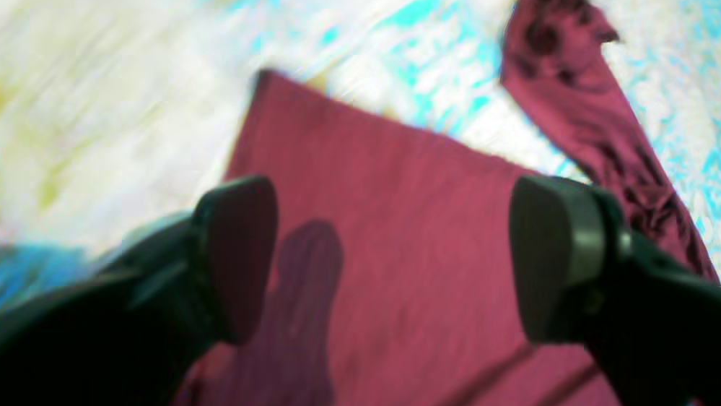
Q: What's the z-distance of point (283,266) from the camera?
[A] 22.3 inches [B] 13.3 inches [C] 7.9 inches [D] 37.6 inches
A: C
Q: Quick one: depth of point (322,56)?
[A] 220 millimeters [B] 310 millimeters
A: A
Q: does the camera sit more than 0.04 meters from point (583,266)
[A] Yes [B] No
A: A
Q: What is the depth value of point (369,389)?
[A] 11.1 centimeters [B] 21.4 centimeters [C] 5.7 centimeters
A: B
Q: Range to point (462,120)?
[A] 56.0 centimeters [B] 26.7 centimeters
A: B
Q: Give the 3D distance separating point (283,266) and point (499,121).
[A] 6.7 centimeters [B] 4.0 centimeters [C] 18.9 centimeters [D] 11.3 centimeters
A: C
